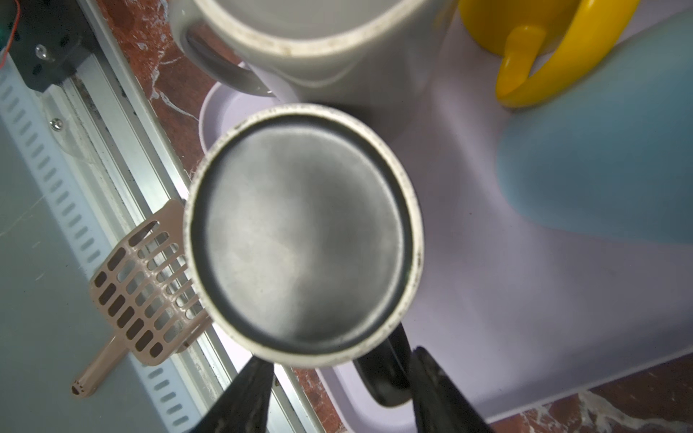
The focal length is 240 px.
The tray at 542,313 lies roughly 5.7 in from the fingertips.
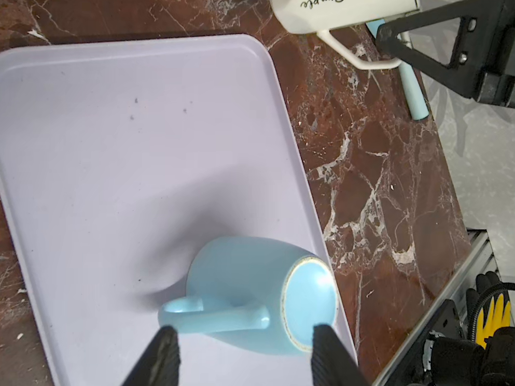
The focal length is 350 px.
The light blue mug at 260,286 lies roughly 5.7 in from the fingertips.
